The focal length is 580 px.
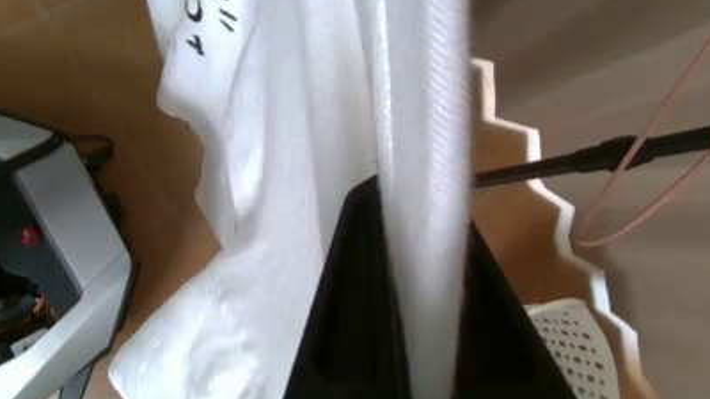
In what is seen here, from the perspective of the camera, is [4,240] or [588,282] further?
[588,282]

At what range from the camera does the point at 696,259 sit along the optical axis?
3.378 feet

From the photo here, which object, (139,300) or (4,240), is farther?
(139,300)

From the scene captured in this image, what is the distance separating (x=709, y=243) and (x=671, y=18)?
15.74 inches

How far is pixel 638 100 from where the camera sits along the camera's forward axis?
1.012 metres

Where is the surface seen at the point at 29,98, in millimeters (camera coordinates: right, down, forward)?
(-636, -197, 1117)

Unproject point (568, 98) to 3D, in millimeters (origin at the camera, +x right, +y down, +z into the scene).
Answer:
(446, -208, 1185)

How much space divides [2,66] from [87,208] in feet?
1.338

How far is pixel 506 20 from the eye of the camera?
120.7 cm

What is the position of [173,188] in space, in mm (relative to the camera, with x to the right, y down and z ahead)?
(-377, -20, 1189)

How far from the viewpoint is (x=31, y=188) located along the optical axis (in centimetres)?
89.5

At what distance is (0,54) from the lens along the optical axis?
1.103 metres

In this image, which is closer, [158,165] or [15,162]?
[15,162]

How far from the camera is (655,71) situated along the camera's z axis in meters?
0.944

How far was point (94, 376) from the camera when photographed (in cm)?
116.8

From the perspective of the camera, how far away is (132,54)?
3.837ft

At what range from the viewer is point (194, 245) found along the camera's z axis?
120.1 cm

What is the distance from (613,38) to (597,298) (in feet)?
1.997

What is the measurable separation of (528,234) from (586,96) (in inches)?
15.00

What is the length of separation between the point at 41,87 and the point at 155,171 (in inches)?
10.46

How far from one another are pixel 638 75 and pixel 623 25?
9.7 centimetres
